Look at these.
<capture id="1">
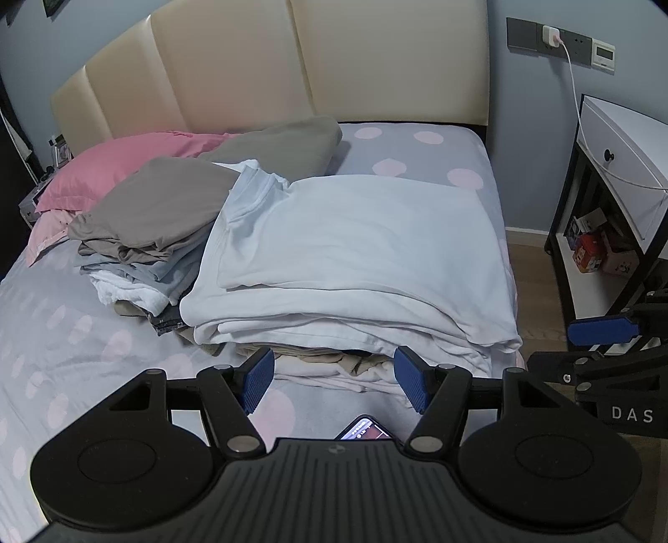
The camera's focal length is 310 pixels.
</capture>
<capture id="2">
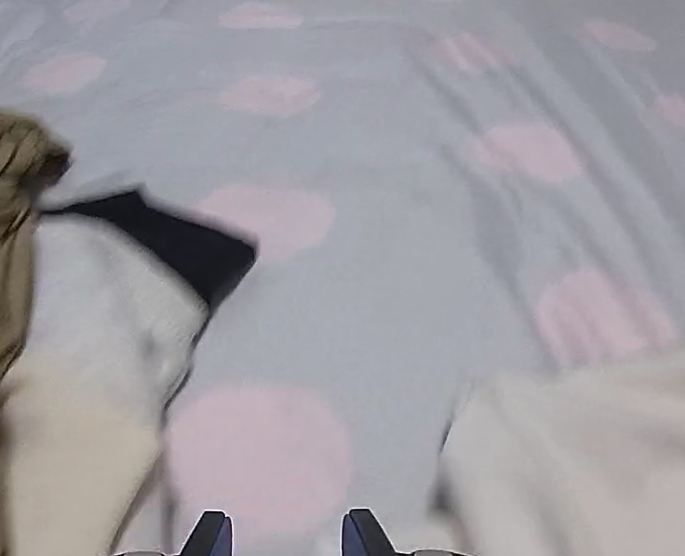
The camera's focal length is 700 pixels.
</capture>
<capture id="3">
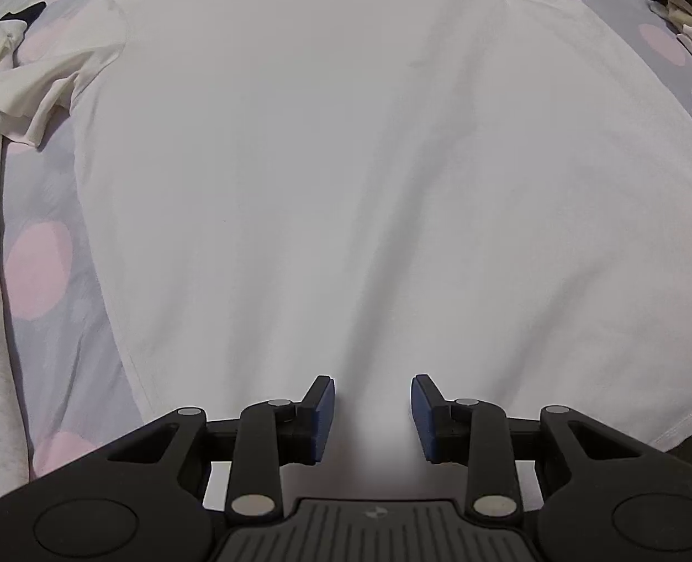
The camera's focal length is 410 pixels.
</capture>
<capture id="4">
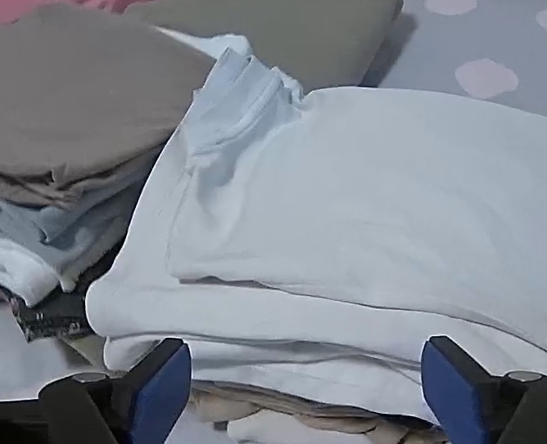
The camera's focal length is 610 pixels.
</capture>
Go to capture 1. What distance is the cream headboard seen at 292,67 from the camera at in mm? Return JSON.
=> {"result_mm": 704}
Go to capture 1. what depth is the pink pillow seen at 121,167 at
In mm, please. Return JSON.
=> {"result_mm": 614}
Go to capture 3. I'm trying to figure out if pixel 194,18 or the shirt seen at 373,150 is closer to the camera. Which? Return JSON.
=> {"result": "shirt seen at 373,150"}
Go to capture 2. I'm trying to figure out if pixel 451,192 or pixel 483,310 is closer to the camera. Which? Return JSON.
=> {"result": "pixel 483,310"}
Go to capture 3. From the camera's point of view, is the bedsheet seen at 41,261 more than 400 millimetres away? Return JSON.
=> {"result": false}
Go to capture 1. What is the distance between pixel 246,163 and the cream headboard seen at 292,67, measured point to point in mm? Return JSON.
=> {"result_mm": 456}
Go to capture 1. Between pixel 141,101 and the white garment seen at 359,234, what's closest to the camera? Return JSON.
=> {"result": "white garment seen at 359,234"}
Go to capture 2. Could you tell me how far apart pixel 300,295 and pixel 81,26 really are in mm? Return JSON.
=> {"result_mm": 427}
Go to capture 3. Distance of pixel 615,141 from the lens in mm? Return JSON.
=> {"result_mm": 258}
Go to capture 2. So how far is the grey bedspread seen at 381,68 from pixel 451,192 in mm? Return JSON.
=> {"result_mm": 163}
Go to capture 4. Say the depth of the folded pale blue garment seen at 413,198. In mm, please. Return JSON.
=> {"result_mm": 340}
